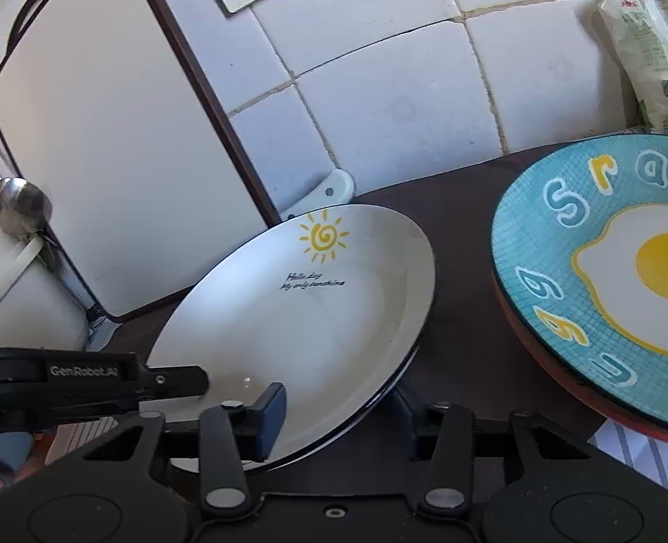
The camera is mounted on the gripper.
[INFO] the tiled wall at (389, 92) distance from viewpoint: 0.28 m
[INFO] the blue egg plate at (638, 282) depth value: 0.13 m
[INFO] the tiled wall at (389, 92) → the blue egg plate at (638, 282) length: 0.24 m
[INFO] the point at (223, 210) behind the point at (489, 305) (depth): 0.13 m
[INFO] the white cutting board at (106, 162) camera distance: 0.30 m
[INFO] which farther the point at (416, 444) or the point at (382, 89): the point at (382, 89)
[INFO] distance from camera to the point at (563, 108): 0.26 m
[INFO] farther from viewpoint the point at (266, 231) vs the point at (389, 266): the point at (266, 231)
